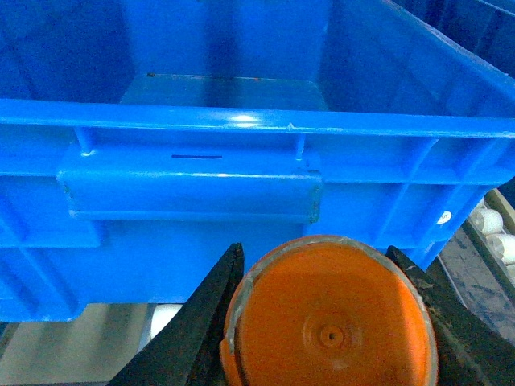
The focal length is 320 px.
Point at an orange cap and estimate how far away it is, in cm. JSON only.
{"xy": [330, 322], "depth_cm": 6.6}
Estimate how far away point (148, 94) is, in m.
0.47
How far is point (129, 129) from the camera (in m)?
0.12
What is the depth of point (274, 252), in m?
0.07
